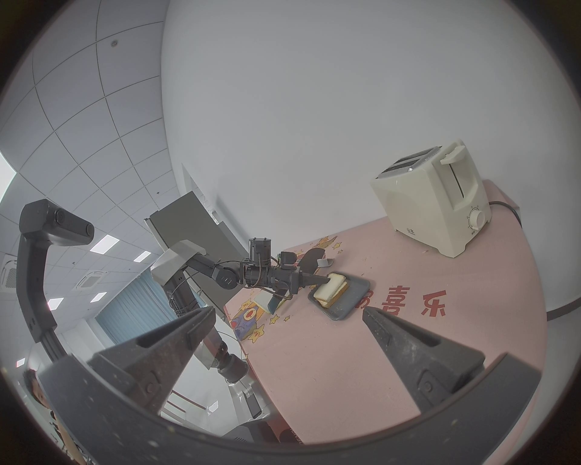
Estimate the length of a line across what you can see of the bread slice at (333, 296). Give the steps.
Physical span ≈ 7.4 cm
Edge pixels: (320, 305), (348, 287)
Span in the image = √((348 − 320)² + (305 − 287)²) = 33 px
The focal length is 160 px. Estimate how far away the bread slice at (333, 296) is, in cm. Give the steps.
Distance from the camera = focal length × physical span / span in the image = 160 × 7.4 / 33 = 35.9 cm
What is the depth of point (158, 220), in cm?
105.9
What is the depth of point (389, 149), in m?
0.363
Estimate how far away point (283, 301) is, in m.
0.488
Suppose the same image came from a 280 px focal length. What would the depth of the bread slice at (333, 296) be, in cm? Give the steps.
Distance from the camera = focal length × physical span / span in the image = 280 × 7.4 / 33 = 62.8 cm
